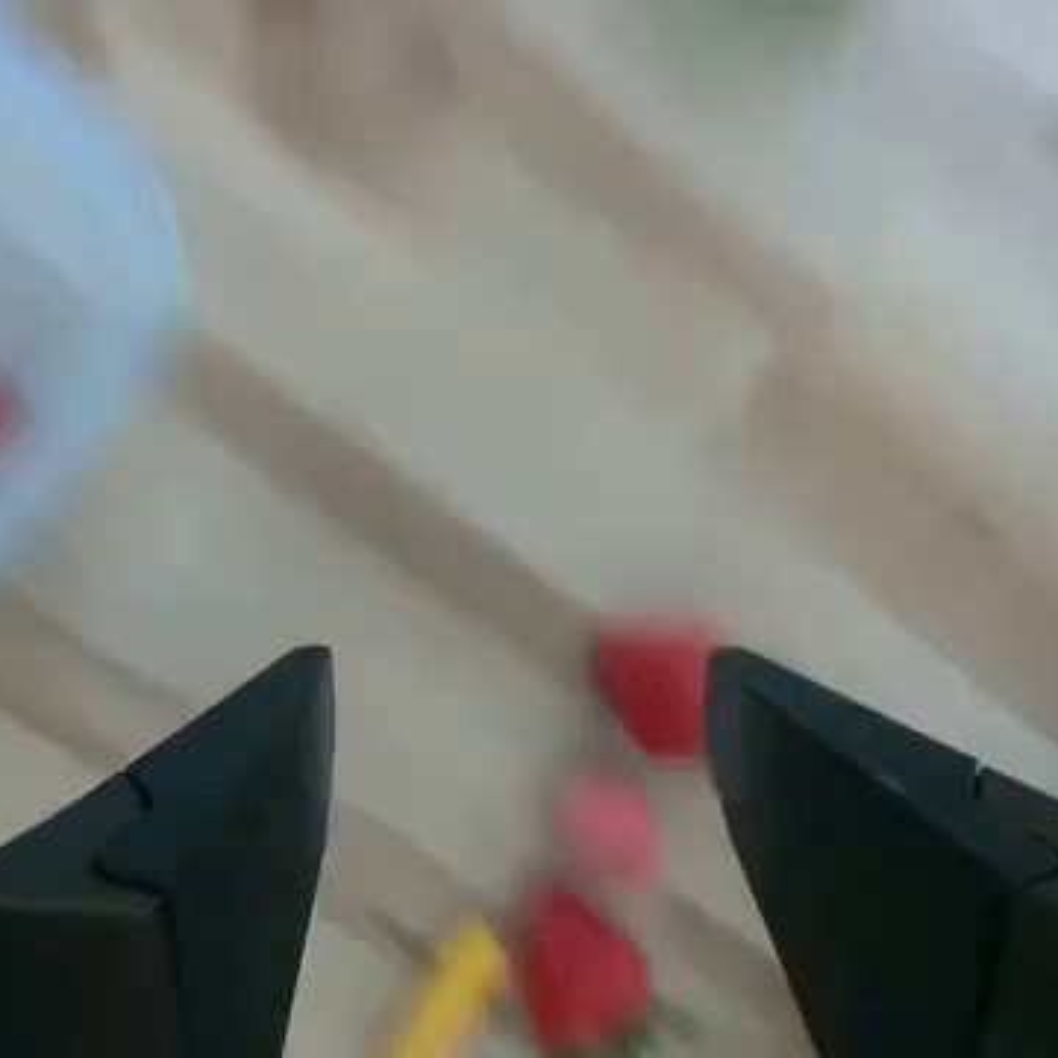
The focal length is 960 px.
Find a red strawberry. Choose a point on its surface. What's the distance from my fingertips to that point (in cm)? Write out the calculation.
Where the fingertips would meet: pixel (549, 691), depth ~ 10.9 cm
Red strawberry: pixel (586, 983), depth ~ 21.6 cm
Ahead = object depth - fingertip depth = 21.6 - 10.9 = 10.7 cm
Right of the fingertips ~ 1.9 cm
Down from the fingertips ~ 8.4 cm
Total distance = sqrt(ahead**2 + right**2 + down**2) = sqrt(10.7**2 + 1.9**2 + 8.4**2) = 13.7 cm
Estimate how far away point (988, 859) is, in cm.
6.2
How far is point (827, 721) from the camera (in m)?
0.09
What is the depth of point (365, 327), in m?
0.23
